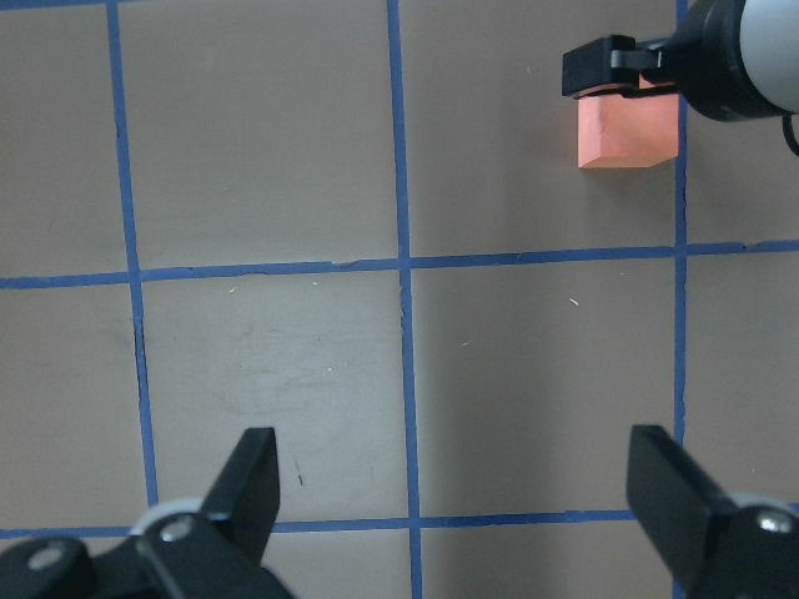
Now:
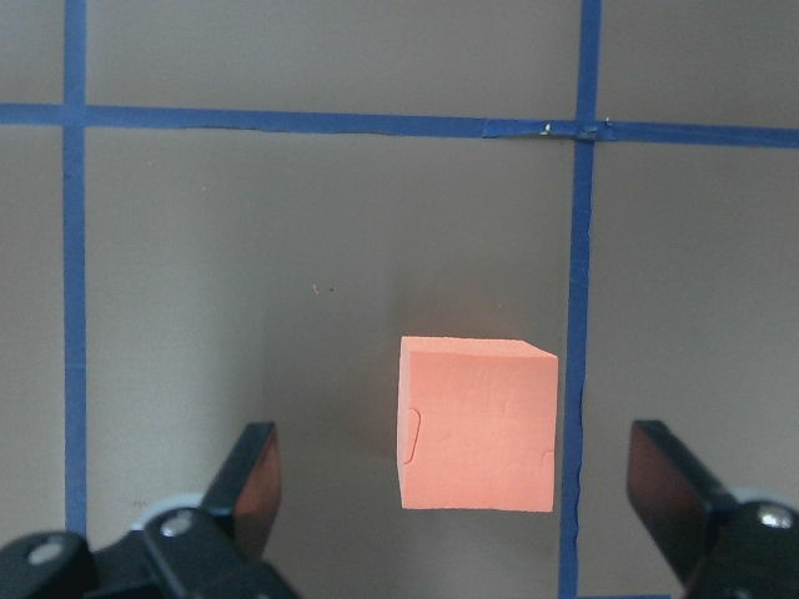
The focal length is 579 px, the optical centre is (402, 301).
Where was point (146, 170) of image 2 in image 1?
[432, 40]
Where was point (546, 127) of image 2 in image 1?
out of view
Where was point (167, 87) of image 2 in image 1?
out of view
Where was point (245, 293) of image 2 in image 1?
[489, 105]
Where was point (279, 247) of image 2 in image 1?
[506, 78]
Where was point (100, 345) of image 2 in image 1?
[414, 139]
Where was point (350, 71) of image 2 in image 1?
out of view
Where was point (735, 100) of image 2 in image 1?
out of view
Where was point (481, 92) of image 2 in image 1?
out of view
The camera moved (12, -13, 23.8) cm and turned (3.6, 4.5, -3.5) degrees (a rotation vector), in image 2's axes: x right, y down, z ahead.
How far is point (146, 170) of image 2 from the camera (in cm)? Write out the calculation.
In image 1: (432, 40)
Lens distortion: small
Corrected for the turn = (432, 40) rotated by (-3.6, -4.5, 3.5) degrees = (401, 84)
Disparity in x = 401 − 146 = 255 px
Pixels from centre = 401 − 402 = -1 px
Depth = (focal length × move right − pixels from centre × move ahead) / disparity = (579 × 12 − (-1) × 23.8) / 255 = (6948 − (-23.8)) / 255 = 6971.8 / 255 = 27.3 cm
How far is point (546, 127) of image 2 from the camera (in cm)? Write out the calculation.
In image 1: out of view, so can't triangulate
Depth ≈ 28.3 cm
